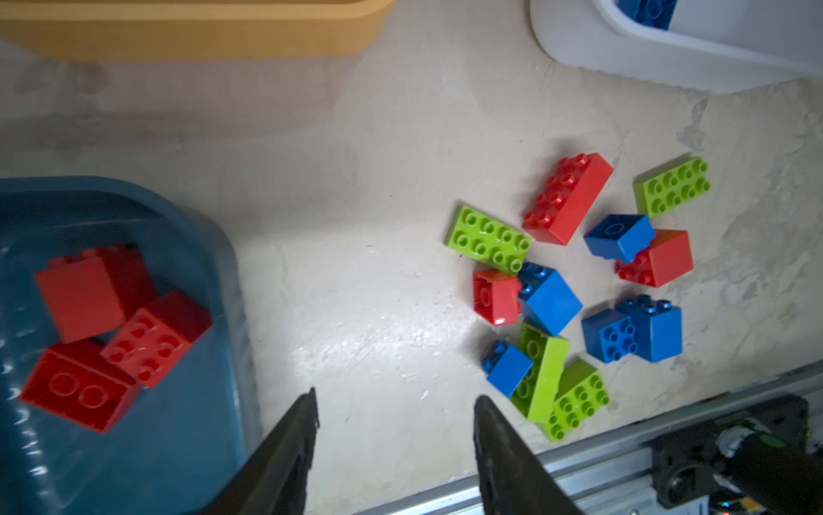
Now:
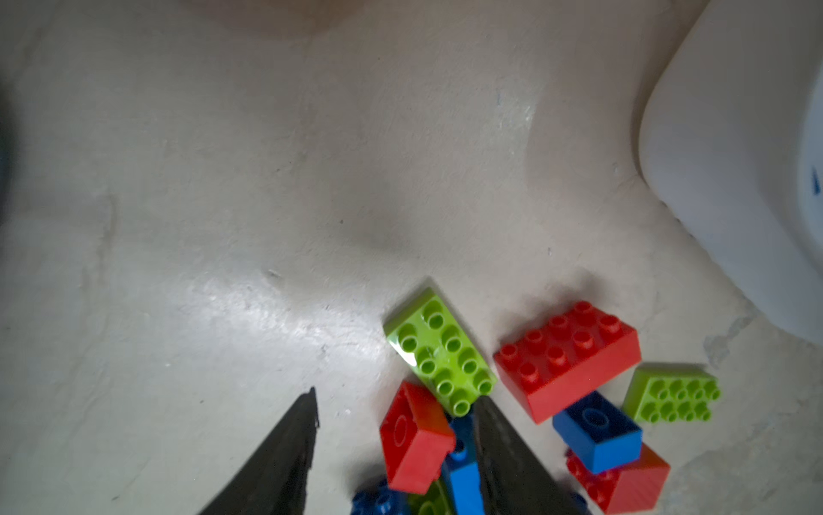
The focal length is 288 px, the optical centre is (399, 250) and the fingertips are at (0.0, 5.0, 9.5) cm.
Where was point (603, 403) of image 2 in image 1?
[618, 217]
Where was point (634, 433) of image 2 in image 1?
[641, 220]
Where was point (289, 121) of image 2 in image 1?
[340, 160]
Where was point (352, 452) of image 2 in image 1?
[465, 334]
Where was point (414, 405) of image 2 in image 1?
[484, 276]
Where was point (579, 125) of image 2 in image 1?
[496, 57]
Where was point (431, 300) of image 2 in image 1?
[463, 210]
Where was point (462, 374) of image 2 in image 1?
[505, 244]
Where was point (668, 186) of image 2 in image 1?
[570, 57]
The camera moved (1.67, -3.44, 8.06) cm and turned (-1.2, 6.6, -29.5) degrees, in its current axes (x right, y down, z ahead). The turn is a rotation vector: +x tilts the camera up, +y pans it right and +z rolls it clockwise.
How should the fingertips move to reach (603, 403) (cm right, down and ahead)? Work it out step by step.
In image 1: (618, 217)
Lens distortion: small, but non-square pixels can throw off triangulation
Estimated depth ≈ 18.1 cm
Right of the camera ≈ 12.9 cm
Down from the camera ≈ 9.0 cm
From the fingertips = (right, down, depth) − fingertips = (12.9, 9.0, 18.1) − (0.0, 5.0, 9.5) = (12.9, 4.0, 8.6) cm
Between the fingers? no
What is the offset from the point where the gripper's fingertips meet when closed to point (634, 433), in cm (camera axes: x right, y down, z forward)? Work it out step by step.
In image 1: (641, 220)
Lens distortion: small, but non-square pixels can throw off triangulation
Estimated depth ≈ 16.0 cm
Right of the camera ≈ 13.1 cm
Down from the camera ≈ 9.5 cm
From the fingertips = (right, down, depth) − fingertips = (13.1, 9.5, 16.0) − (0.0, 5.0, 9.5) = (13.1, 4.5, 6.5) cm
Between the fingers? no
